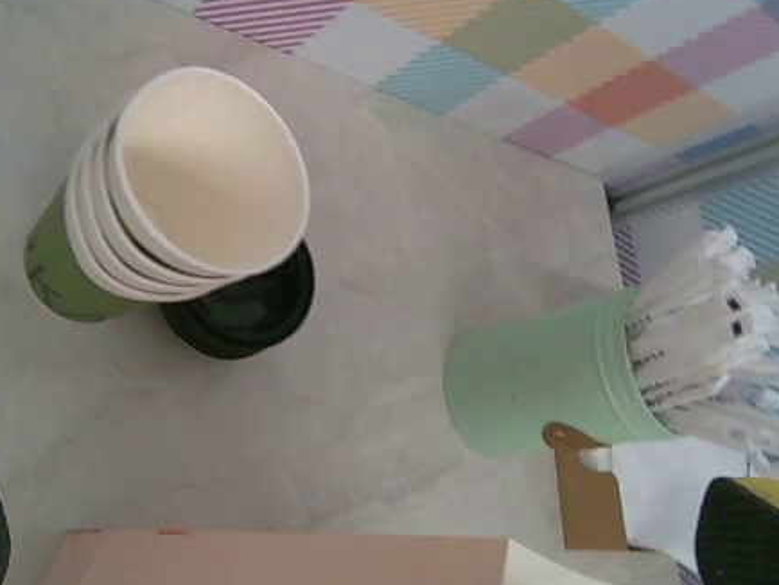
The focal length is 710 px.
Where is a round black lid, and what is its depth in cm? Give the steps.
Position in the image: (243, 311)
Endpoints: (184, 341), (314, 281)
Size in pixels = √((314 - 184)² + (341 - 281)²) = 143 px
True size ≈ 8.6 cm
Distance = focal length · true size / size in pixels = 710 · 8.6 / 143 = 42.7 cm
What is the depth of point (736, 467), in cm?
69.9
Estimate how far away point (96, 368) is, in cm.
38.4
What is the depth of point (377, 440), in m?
0.50
